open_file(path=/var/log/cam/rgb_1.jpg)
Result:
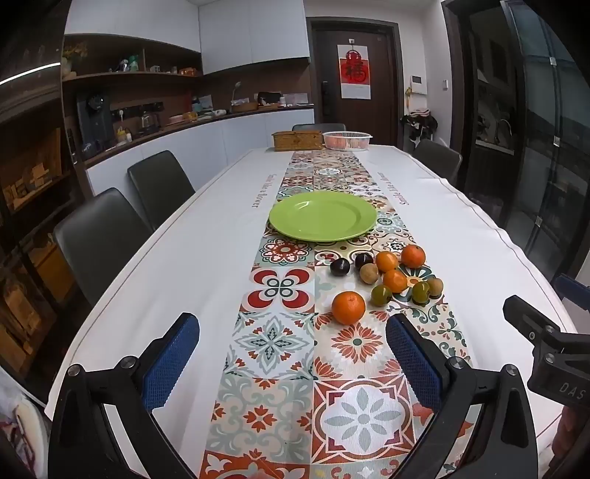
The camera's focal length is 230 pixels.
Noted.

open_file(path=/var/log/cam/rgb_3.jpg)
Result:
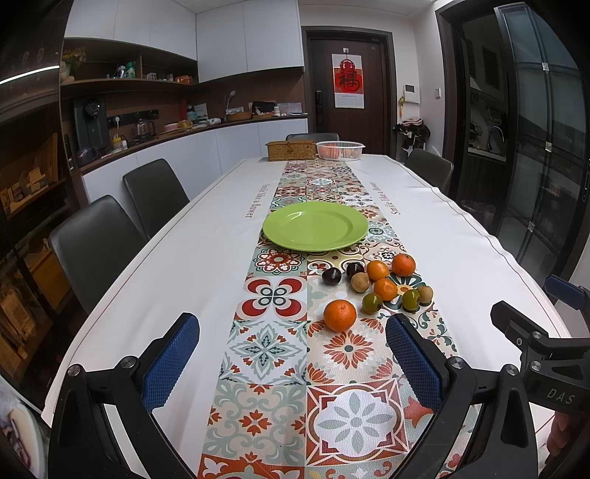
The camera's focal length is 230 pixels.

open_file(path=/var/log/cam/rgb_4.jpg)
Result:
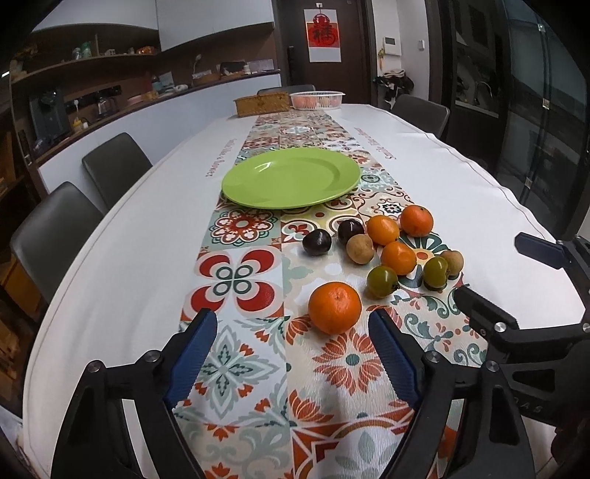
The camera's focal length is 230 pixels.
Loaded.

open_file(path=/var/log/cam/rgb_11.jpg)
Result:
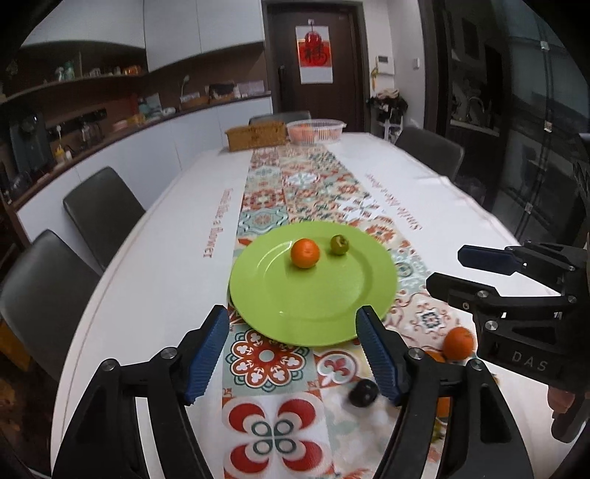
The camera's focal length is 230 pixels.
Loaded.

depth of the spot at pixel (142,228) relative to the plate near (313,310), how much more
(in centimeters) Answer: 21.4 centimeters
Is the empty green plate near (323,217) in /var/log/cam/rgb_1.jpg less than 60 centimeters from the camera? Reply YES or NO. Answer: YES
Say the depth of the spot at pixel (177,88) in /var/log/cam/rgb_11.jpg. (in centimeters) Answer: 152.3 centimeters
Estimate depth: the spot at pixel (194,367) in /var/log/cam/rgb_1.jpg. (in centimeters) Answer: 22.0 centimeters
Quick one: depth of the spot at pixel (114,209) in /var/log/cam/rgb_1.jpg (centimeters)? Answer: 68.0 centimeters
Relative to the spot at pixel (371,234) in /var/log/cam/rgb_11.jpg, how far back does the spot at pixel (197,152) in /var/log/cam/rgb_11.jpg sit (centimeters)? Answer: 135.6 centimeters
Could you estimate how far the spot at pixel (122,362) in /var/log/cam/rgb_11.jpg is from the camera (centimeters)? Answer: 21.2 centimeters
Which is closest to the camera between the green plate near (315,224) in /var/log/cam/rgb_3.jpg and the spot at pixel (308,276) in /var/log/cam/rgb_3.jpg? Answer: the spot at pixel (308,276) in /var/log/cam/rgb_3.jpg
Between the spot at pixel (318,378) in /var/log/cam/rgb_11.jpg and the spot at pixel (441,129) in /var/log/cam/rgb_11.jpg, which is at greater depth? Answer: the spot at pixel (441,129) in /var/log/cam/rgb_11.jpg
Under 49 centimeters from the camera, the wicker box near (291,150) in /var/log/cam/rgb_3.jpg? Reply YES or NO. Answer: NO
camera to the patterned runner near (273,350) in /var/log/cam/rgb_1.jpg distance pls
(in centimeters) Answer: 23.9 centimeters
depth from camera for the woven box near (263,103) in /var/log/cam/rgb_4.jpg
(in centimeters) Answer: 89.3 centimeters
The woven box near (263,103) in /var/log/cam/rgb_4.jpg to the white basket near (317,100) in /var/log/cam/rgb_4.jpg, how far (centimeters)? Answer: 25.4 centimeters
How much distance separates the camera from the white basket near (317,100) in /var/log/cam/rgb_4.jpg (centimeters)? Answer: 85.1 centimeters
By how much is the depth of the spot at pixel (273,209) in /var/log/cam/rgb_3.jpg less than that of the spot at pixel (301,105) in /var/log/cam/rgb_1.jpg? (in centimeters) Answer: 122.8 centimeters
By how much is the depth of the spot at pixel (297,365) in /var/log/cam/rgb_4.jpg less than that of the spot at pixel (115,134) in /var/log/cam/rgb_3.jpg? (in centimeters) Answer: 91.5 centimeters
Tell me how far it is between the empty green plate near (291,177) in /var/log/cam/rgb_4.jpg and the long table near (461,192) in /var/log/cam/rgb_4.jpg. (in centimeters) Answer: 30.5 centimeters
